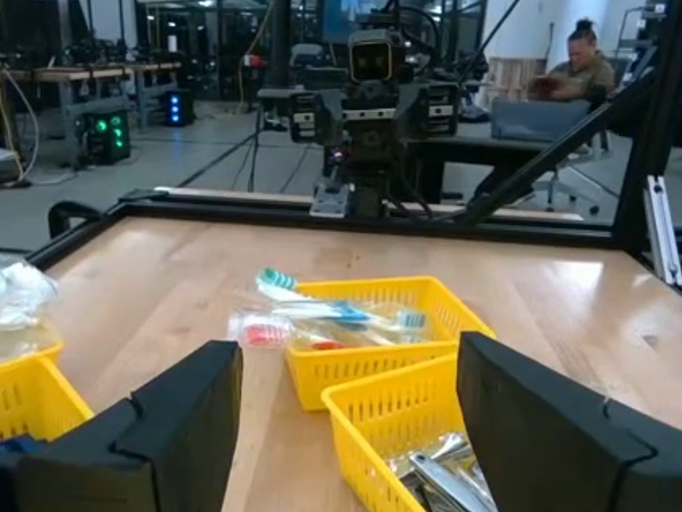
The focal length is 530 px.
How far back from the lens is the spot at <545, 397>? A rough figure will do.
8 centimetres
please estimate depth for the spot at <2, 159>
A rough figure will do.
381 centimetres
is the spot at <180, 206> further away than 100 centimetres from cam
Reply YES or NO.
NO
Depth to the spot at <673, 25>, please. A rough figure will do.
65 centimetres
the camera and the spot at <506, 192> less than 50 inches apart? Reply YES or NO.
YES
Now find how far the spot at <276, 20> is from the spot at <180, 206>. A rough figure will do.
75 centimetres
